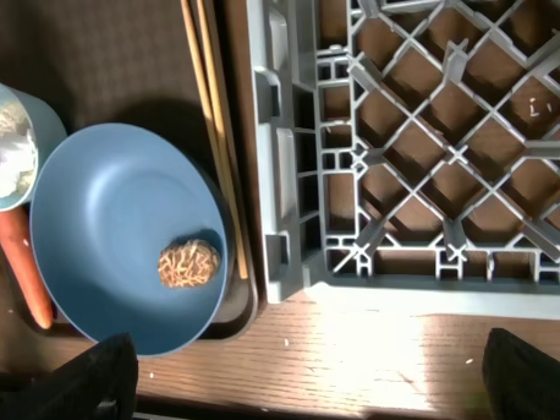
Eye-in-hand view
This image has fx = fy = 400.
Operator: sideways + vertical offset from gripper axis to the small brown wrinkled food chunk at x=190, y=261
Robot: left 108 millimetres / down 106 millimetres
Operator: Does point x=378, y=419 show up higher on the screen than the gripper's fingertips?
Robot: no
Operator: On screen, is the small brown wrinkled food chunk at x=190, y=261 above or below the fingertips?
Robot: above
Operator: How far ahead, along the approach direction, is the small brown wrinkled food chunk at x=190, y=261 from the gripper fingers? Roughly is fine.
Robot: approximately 225 millimetres
